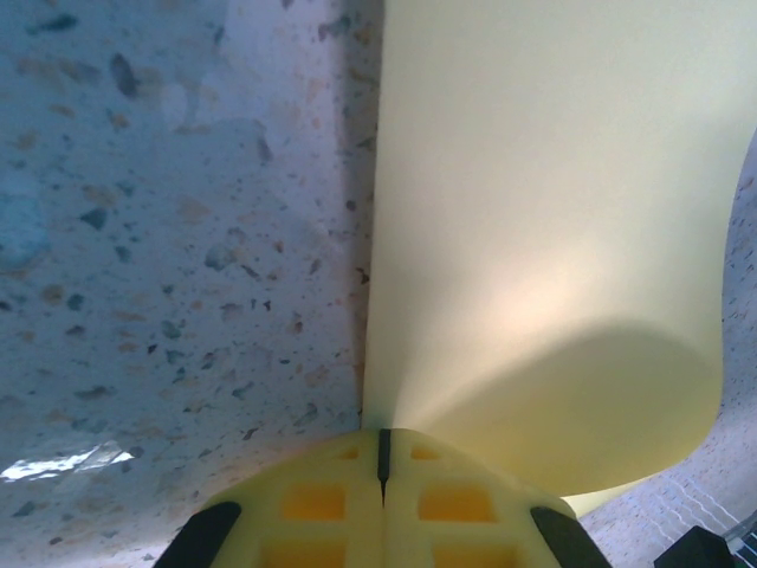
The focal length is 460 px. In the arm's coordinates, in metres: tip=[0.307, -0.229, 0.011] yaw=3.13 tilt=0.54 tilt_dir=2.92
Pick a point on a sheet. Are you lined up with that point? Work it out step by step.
Sheet: pixel (544, 237)
Going straight down, the gripper lands at: (379, 444)
Gap right in the picture: about 0.037 m
Gap up in the picture: about 0.038 m
Picture right, in the arm's axes = (cos(yaw), sin(yaw)) = (cos(3.13), sin(3.13)) = (-1.000, 0.012)
Picture up, in the arm's axes = (-sin(yaw), cos(yaw)) = (-0.012, -1.000)
Move = gap right * picture right + gap up * picture up = 0.037 * (-1.000, 0.012) + 0.038 * (-0.012, -1.000) = (-0.037, -0.038) m
New position = tip + move = (0.307, -0.229) + (-0.037, -0.038) = (0.270, -0.267) m
Distance to move = sqrt((-0.037)^2 + (-0.038)^2) = 0.053 m
Lined up (within 0.02 m)? 0.053 >= 0.02, so no
